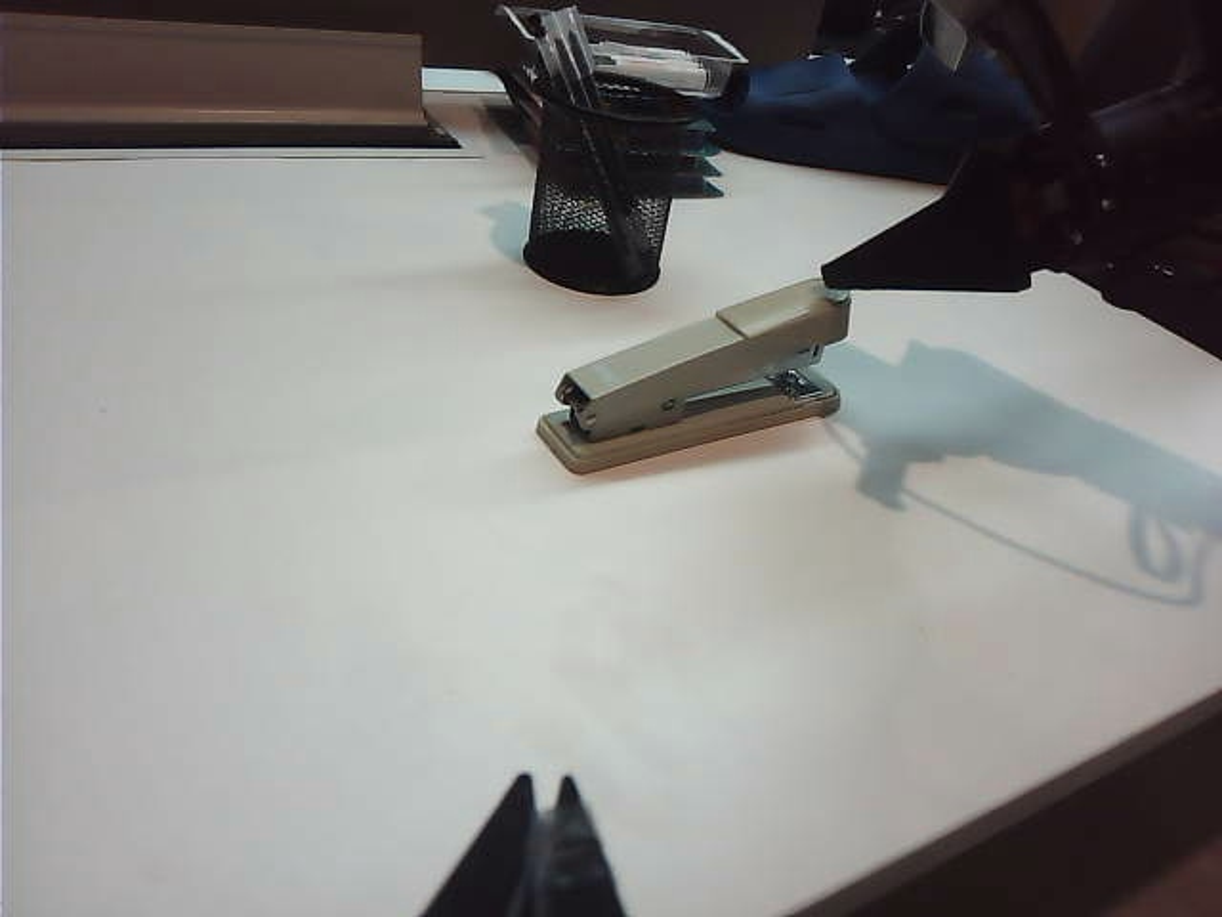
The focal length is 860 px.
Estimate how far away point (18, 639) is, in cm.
25.4
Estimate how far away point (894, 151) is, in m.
0.750
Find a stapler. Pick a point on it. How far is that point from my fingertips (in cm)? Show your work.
Where the fingertips would meet: at (542, 808), depth ~ 9.5 cm
Stapler: at (732, 373), depth ~ 38.1 cm
Ahead = object depth - fingertip depth = 38.1 - 9.5 = 28.6 cm
Right of the fingertips ~ 5.6 cm
Down from the fingertips ~ -7.6 cm
Straight-line distance = sqrt(ahead**2 + right**2 + down**2) = sqrt(28.6**2 + 5.6**2 + (-7.6)**2) = 30.1 cm
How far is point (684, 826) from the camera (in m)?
0.242
